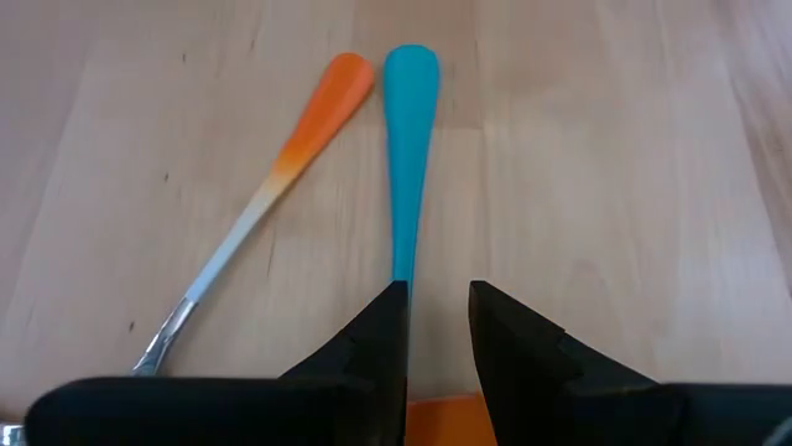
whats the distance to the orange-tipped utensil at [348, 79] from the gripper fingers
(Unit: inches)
3.2 in, roughly.
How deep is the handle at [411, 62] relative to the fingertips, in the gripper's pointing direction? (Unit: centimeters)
5.3 cm in the pointing direction.
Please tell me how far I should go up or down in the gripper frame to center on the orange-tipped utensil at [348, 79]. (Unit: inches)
Shift 2.2 in up.
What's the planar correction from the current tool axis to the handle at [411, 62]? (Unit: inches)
It's 0.2 in left and 2.4 in up.
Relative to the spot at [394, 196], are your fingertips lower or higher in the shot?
The fingertips are lower in the shot.
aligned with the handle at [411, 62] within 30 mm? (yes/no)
no
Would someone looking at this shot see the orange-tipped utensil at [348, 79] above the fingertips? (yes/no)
Yes.
